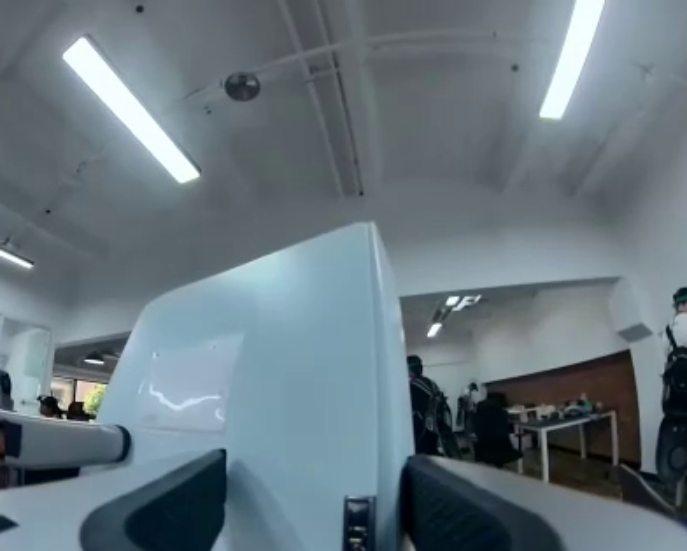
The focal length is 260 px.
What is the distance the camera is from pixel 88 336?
2.977 meters

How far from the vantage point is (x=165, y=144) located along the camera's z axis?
60.74 inches

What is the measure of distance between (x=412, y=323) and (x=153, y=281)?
232.54 inches

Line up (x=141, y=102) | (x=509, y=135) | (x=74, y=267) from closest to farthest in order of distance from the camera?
(x=141, y=102)
(x=509, y=135)
(x=74, y=267)

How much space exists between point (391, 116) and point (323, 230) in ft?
4.387

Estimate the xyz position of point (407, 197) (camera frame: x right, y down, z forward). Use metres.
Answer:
(0.721, -0.887, 2.975)

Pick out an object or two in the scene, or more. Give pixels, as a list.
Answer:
- white ceiling (454, 85)

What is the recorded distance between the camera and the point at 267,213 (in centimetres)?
319.0

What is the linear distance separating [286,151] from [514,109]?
7.392ft

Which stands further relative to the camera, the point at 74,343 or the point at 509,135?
the point at 74,343

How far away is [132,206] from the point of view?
3004 millimetres

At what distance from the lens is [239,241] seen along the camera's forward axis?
121.46 inches

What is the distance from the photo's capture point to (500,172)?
2.766 m

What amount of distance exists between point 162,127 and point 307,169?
1.691 meters

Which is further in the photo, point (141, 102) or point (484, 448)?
point (484, 448)

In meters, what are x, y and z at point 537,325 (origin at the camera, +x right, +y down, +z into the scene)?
(3.659, 0.801, 4.367)

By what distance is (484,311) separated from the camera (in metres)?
5.963

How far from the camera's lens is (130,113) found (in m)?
1.261
